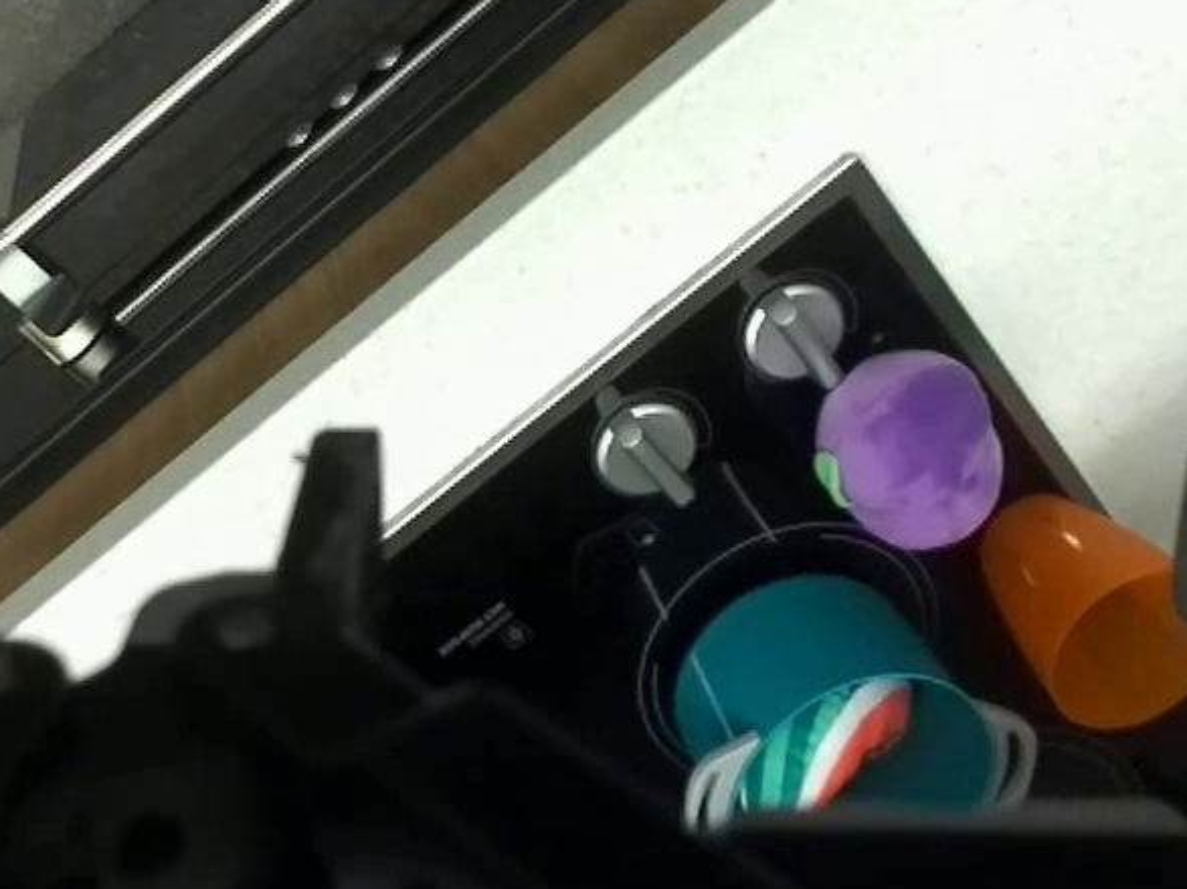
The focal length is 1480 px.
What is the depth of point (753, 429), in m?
0.59
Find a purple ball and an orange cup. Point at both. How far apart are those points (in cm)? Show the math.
Purple ball: at (906, 447), depth ≈ 54.2 cm
Orange cup: at (1080, 611), depth ≈ 56.8 cm
Gap across the image ≈ 9.9 cm
Depth gap = 56.8 − 54.2 = 2.6 cm
Total distance = √(gap across the image² + depth gap²) = √(9.9² + 2.6²) = 10.2 cm
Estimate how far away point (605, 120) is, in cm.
53.7
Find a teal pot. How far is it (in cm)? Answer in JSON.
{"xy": [815, 659], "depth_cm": 57.1}
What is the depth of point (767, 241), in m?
0.56
